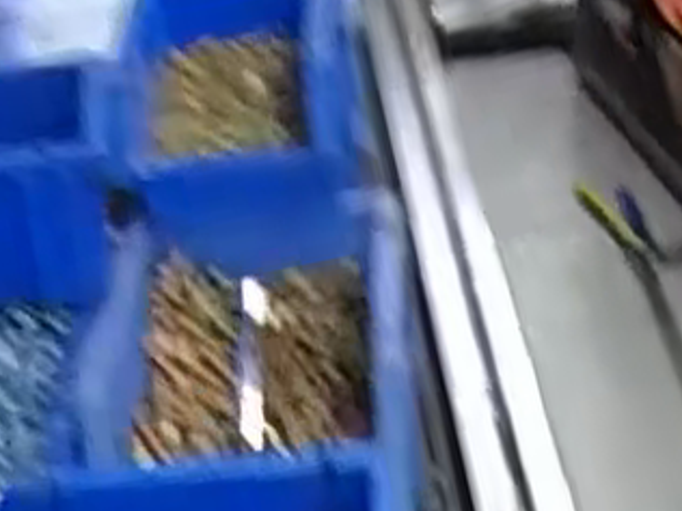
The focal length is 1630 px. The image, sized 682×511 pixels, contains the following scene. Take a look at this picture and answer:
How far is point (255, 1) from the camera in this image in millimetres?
814

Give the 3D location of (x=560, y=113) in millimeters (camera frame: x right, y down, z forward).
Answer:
(128, -83, 960)

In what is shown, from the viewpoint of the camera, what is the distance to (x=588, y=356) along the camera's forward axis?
0.79 meters

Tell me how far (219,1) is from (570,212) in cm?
22.0

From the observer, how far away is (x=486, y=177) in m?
0.93

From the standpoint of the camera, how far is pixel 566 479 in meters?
0.72

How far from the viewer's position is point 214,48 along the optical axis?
821 millimetres

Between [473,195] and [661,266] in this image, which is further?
[473,195]

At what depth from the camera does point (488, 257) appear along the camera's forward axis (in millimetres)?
866

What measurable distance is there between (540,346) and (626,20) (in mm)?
276

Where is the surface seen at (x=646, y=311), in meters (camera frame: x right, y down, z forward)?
(0.150, 0.028, 0.802)

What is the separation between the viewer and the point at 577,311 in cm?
81.8

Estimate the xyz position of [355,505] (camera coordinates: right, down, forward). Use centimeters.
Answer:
(0.5, 8.7, 56.4)

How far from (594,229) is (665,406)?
154 mm

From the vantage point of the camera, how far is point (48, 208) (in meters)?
0.66

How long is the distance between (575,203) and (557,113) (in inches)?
3.95

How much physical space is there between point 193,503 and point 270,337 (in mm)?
152

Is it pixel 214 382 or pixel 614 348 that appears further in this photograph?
pixel 614 348

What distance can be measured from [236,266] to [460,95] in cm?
35.5

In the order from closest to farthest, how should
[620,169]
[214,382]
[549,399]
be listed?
[214,382] → [549,399] → [620,169]

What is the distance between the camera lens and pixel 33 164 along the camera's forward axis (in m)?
0.64

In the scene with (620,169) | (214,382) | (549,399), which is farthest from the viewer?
(620,169)
